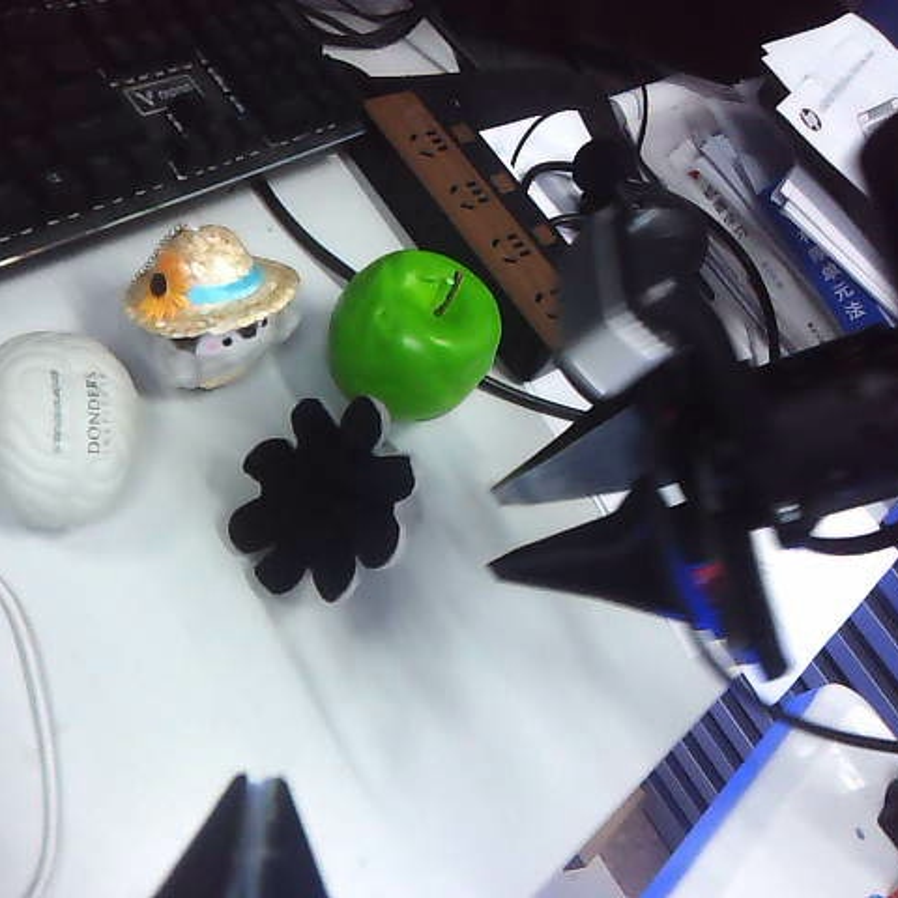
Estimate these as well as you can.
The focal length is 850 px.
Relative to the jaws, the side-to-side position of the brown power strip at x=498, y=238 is ten centimetres right.
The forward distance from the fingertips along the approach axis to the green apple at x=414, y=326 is twenty-nine centimetres.
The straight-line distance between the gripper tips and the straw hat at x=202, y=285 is twenty-seven centimetres.
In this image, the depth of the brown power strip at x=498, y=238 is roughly forty-nine centimetres.
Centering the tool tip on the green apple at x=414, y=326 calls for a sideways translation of four centimetres right.
